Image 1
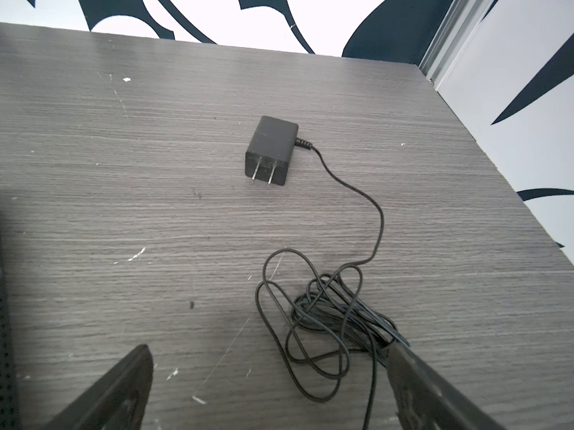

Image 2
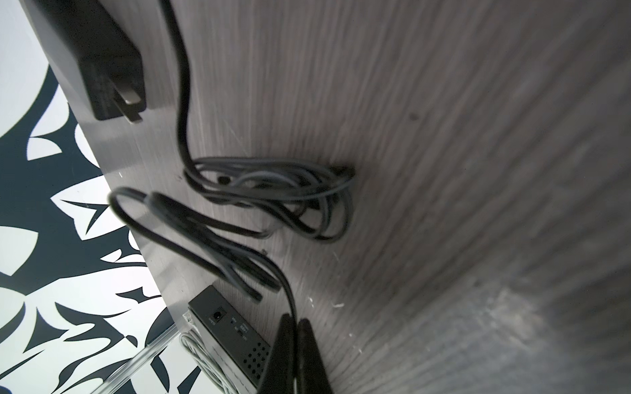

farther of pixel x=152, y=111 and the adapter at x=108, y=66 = pixel x=152, y=111
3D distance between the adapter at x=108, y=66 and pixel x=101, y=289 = 24.3in
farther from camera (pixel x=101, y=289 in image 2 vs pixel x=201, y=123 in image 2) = pixel x=101, y=289 in image 2
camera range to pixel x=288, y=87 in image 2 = 2.5in
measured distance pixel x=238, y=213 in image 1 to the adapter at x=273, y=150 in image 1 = 2.1in
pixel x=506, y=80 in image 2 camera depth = 1.5in
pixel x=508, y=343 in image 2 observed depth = 2.3in
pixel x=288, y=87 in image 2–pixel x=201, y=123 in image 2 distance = 2.3in
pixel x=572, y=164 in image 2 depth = 1.5in
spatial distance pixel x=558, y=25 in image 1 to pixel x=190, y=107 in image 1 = 16.4in
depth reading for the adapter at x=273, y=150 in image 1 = 7.6in
